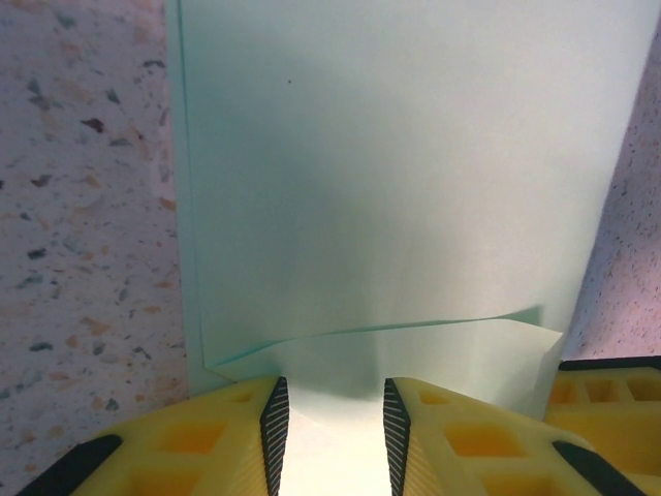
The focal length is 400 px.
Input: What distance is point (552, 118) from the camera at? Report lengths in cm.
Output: 11.4 centimetres
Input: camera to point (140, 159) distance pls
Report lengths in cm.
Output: 6.5 centimetres
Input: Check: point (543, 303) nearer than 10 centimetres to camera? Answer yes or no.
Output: No
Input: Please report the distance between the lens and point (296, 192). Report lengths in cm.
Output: 7.9 centimetres
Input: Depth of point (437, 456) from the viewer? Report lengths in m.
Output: 0.057 metres
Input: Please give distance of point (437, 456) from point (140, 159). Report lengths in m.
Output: 0.064 metres
